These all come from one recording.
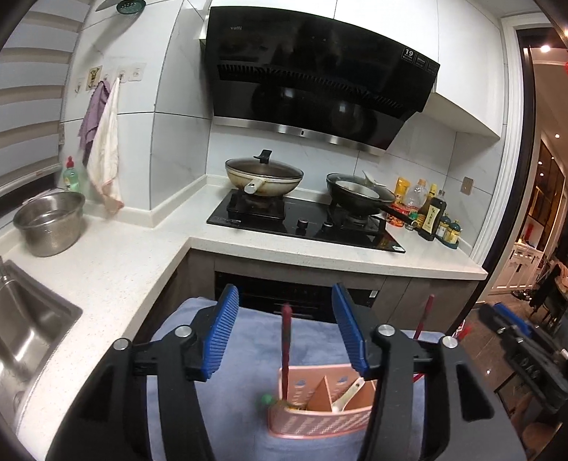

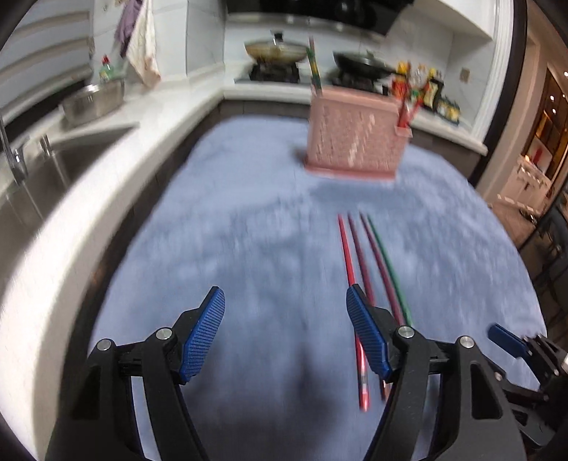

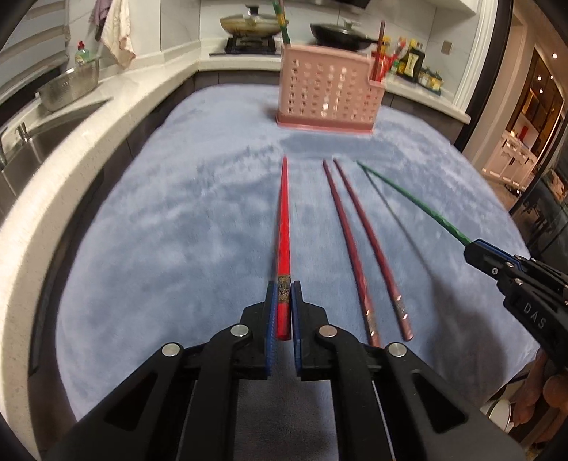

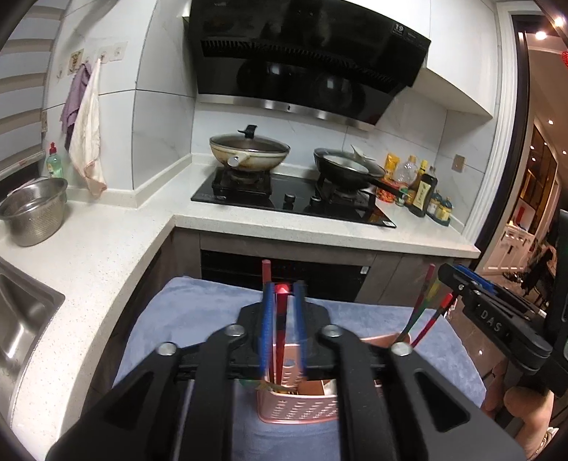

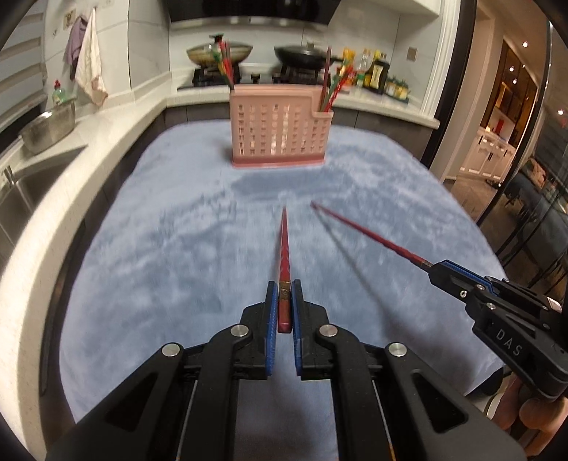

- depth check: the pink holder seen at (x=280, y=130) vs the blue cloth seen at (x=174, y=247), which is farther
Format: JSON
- {"value": "pink holder"}
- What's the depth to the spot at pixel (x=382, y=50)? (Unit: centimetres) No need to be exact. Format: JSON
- {"value_cm": 107}
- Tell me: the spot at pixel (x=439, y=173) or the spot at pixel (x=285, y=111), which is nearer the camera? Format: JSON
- {"value": "spot at pixel (x=285, y=111)"}
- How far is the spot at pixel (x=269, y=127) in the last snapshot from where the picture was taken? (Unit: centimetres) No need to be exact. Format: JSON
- {"value_cm": 36}
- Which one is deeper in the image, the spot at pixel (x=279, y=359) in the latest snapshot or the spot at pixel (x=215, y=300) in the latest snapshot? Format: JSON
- {"value": "spot at pixel (x=215, y=300) in the latest snapshot"}
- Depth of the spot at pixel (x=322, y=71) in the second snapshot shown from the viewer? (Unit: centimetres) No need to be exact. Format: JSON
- {"value_cm": 109}
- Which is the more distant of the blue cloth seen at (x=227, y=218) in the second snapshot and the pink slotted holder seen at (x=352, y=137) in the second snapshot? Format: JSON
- {"value": "pink slotted holder"}
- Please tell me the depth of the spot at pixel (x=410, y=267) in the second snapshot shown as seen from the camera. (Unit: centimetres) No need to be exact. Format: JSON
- {"value_cm": 26}
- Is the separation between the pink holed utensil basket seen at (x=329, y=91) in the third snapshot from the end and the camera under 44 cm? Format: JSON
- {"value": true}
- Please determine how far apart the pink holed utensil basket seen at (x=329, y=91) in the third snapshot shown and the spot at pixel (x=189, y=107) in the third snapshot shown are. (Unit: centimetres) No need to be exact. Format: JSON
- {"value_cm": 29}
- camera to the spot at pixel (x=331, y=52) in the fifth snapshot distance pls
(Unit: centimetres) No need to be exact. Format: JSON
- {"value_cm": 107}
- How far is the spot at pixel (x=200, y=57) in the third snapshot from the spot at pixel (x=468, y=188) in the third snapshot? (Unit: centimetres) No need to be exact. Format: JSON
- {"value_cm": 93}
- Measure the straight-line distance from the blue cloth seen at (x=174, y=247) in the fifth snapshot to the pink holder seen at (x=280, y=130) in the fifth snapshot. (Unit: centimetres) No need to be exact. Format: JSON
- {"value_cm": 26}
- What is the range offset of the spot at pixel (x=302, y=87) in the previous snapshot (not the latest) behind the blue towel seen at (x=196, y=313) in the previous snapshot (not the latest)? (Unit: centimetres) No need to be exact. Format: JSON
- {"value_cm": 46}
